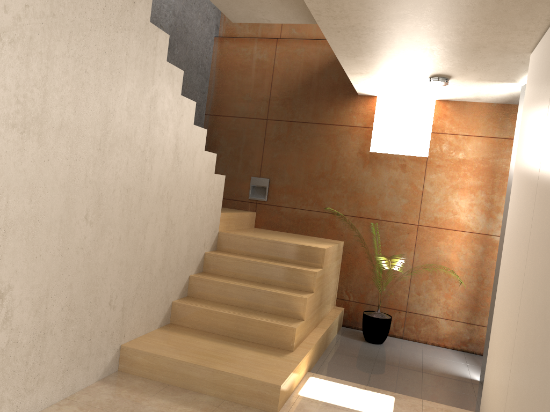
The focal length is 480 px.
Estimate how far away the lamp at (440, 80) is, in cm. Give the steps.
Endpoints: (429, 77), (448, 83)
Real span ≈ 17.4 cm
Span in the image = √((448 − 429)² + (83 − 77)²) = 20 px
Distance = focal length × real span / span in the image = 480 × 17.4 / 20 = 417.6 cm
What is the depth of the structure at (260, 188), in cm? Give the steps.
Endpoints: (260, 177), (257, 200)
Real span ≈ 26.6 cm
Span in the image = √((260 − 257)² + (200 − 177)²) = 23 px
Distance = focal length × real span / span in the image = 480 × 26.6 / 23 = 555.1 cm
